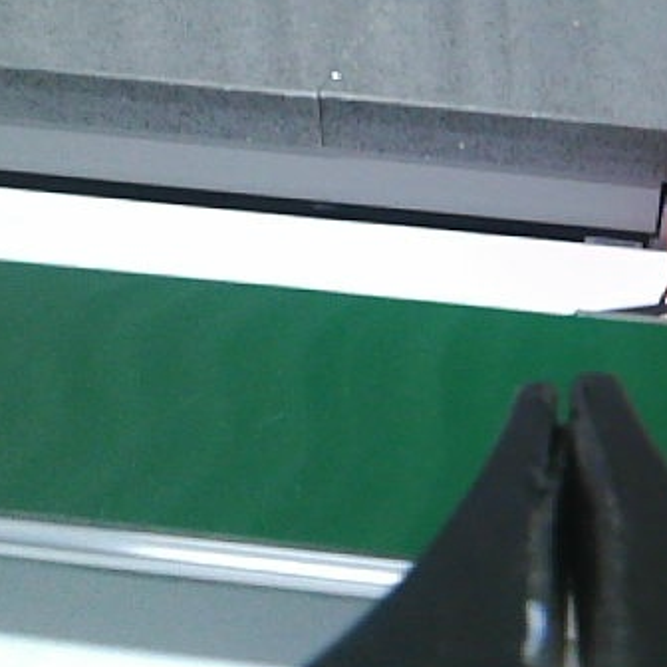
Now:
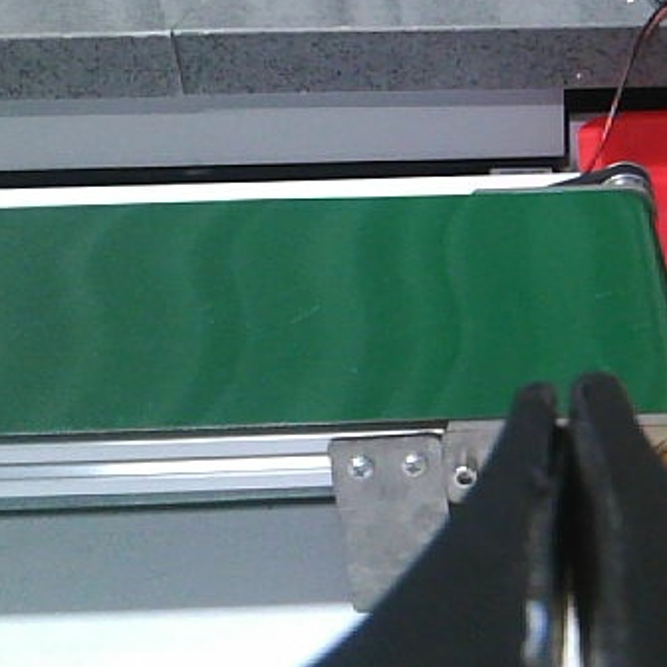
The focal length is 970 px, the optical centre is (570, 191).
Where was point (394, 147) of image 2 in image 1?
[501, 208]
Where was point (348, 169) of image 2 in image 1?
[457, 221]
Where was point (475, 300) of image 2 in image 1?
hidden
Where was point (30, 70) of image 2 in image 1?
[192, 111]
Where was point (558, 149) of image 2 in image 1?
[650, 227]
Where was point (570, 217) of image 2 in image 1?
[661, 355]
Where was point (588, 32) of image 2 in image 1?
out of view
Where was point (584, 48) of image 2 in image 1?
out of view
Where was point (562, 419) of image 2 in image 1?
on the gripper
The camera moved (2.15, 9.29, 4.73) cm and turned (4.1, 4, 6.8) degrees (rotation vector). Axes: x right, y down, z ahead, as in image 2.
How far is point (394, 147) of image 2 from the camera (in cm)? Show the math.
In image 1: (501, 208)
Lens distortion: small
With the camera's turn undone = (501, 208) rotated by (-4.1, -4, -6.8) degrees = (439, 290)
Disparity in y = 290 - 147 = 143 px
Pixels from centre = 290 - 191 = 99 px
Depth = (focal length * move down - pixels from centre * move ahead) / disparity = (970 * 9.29 - 99 * 4.73) / 143 = (9011.3 - 468.27) / 143 = 8543.03 / 143 = 59.7 cm
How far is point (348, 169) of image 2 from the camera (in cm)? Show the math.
In image 1: (457, 221)
Lens distortion: small
With the camera's turn undone = (457, 221) rotated by (-4.1, -4, -6.8) degrees = (396, 309)
Disparity in y = 309 - 169 = 140 px
Pixels from centre = 309 - 191 = 118 px
Depth = (focal length * move down - pixels from centre * move ahead) / disparity = (970 * 9.29 - 118 * 4.73) / 140 = (9011.3 - 558.14) / 140 = 8453.16 / 140 = 60.4 cm
